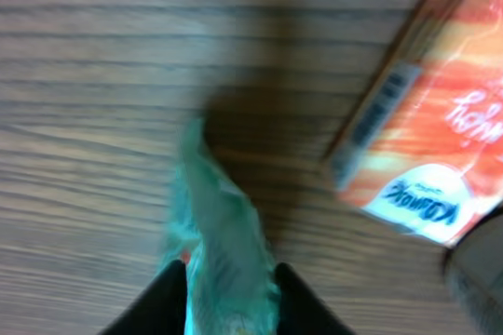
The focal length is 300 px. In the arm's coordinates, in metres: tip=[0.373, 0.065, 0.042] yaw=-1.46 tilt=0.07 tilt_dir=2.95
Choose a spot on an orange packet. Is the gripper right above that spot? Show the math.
Orange packet: pixel (431, 158)
Where the gripper would land: (235, 194)
Offset right in the image ≈ 0.062 m
Offset up in the image ≈ 0.032 m
Image right, in the arm's axes = (cos(yaw), sin(yaw)) = (cos(-1.46), sin(-1.46)) = (0.111, -0.994)
Image up, in the arm's axes = (-sin(yaw), cos(yaw)) = (0.994, 0.111)
Move = offset right · image right + offset up · image up = 0.062 · (0.111, -0.994) + 0.032 · (0.994, 0.111) = (0.039, -0.058) m
Goal = tip + move = (0.373, 0.065) + (0.039, -0.058) = (0.412, 0.007) m
Length of the move = √(0.039² + (-0.058)²) = 0.070 m
Lined up (within 0.02 m)? 0.070 ≥ 0.02, so no
